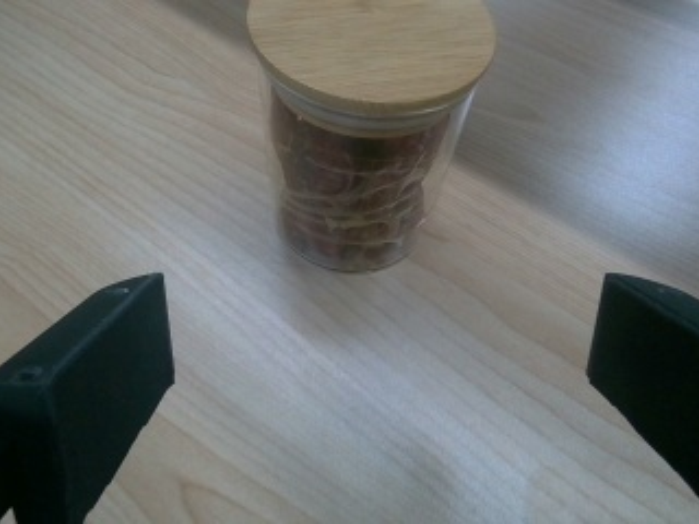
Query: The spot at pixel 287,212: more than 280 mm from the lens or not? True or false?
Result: false
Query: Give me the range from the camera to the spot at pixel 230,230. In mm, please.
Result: 187 mm
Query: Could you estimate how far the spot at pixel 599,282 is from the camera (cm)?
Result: 18.5 cm
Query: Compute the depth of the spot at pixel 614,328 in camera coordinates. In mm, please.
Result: 87 mm
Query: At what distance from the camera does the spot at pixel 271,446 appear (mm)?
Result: 149 mm
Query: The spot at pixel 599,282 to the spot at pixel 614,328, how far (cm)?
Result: 10.9 cm
